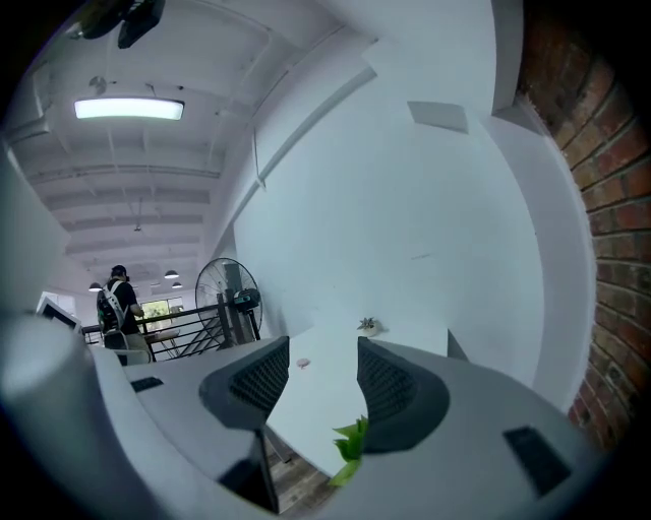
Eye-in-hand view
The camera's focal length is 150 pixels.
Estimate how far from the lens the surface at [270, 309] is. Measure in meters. 1.382 m
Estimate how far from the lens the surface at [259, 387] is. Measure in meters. 0.068 m
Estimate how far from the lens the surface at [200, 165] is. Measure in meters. 1.884 m
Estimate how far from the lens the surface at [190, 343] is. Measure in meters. 2.553 m
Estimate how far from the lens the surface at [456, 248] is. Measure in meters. 0.457 m
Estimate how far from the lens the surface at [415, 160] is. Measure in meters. 0.511 m
